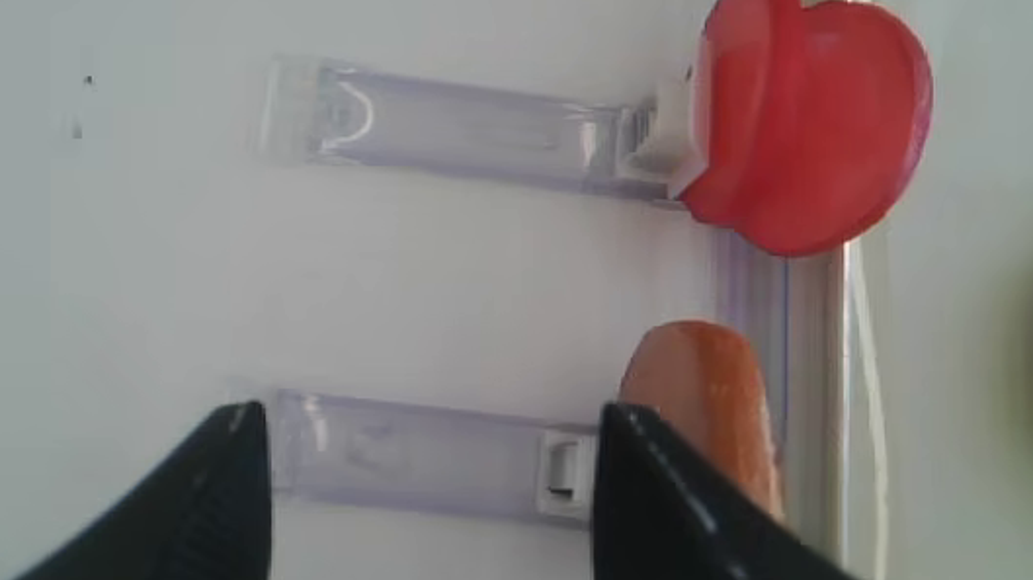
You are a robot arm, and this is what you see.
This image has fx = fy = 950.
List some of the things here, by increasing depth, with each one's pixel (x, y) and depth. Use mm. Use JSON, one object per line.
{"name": "orange plastic piece", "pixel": [703, 379], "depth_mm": 237}
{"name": "clear plastic strip", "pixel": [332, 450], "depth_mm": 308}
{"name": "clear plastic strip", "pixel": [317, 110], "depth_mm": 335}

